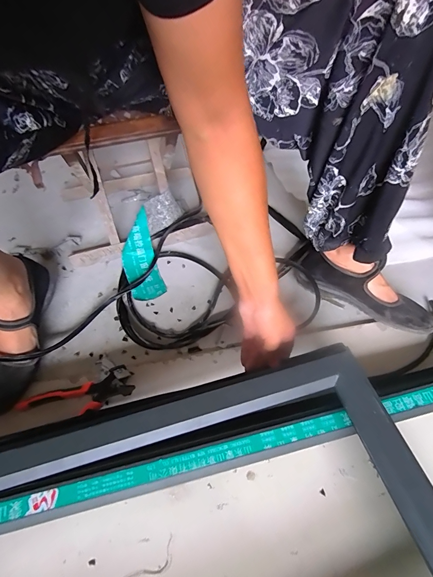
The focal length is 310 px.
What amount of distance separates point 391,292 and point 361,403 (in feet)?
0.86

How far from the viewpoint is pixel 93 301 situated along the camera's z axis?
60.4 centimetres

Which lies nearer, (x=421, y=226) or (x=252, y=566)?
(x=252, y=566)

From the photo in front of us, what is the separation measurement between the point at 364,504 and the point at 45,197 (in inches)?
35.18

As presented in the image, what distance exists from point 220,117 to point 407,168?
0.24 m

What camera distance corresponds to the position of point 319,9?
0.29 metres

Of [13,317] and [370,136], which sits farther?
[13,317]

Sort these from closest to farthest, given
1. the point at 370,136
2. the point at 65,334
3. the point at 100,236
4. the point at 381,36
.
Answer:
the point at 381,36
the point at 370,136
the point at 65,334
the point at 100,236

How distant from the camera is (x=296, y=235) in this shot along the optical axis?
2.329ft

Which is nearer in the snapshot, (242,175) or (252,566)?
(242,175)

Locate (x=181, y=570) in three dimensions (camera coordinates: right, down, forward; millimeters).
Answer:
(-43, 347, 385)

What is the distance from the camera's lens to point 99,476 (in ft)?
1.24

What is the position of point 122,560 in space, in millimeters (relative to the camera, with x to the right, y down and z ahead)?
(-117, 338, 388)

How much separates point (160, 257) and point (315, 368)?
39.3 centimetres

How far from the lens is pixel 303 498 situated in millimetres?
430

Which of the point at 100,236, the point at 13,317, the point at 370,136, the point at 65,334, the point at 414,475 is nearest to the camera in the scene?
the point at 414,475

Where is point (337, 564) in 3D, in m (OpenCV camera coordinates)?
(0.153, 0.348, 0.394)

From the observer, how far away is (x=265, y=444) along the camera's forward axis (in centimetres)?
40.4

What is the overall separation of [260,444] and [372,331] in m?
0.31

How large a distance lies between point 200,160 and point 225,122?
0.05m

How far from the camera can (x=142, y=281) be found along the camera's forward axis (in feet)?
2.02

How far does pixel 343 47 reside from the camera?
12.19 inches

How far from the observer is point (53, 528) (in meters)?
0.40
